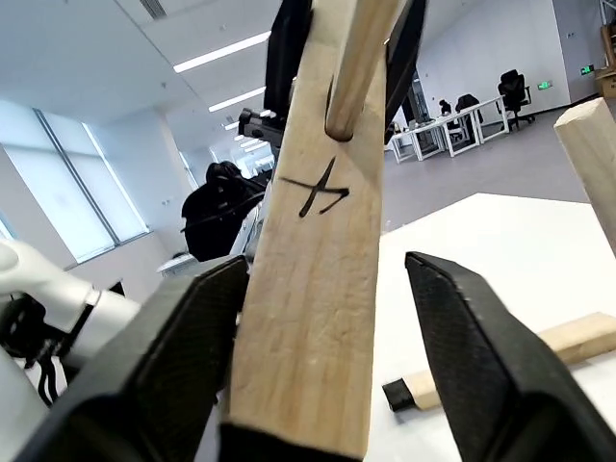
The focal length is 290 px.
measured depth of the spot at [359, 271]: 9 cm
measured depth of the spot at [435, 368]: 8 cm
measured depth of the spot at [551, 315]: 34 cm
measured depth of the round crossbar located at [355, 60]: 8 cm
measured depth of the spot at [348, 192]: 10 cm
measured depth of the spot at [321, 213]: 9 cm
